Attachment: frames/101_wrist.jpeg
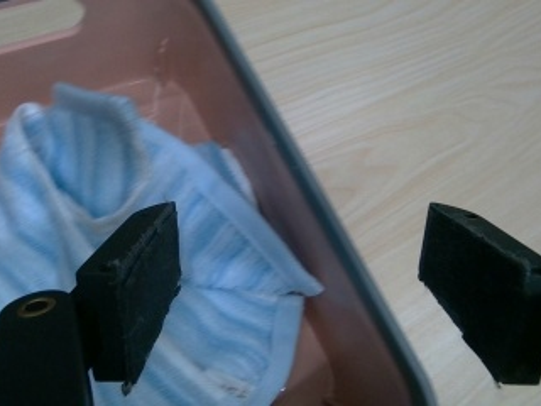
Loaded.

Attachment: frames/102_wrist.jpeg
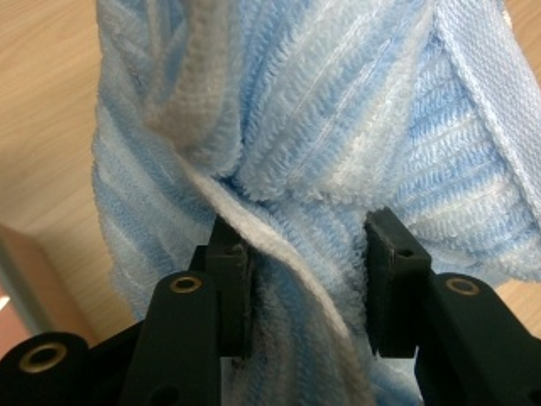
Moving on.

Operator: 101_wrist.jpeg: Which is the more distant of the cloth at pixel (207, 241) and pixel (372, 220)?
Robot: Pixel (372, 220)
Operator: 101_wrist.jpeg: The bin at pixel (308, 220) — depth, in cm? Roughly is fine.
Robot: 18 centimetres
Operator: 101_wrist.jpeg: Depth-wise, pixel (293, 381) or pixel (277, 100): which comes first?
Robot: Pixel (293, 381)
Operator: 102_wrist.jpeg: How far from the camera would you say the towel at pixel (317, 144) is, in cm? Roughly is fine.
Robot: 8 centimetres
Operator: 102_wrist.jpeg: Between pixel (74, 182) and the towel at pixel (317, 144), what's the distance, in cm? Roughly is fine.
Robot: 24 centimetres
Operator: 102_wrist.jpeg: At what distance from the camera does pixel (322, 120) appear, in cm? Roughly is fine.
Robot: 8 centimetres
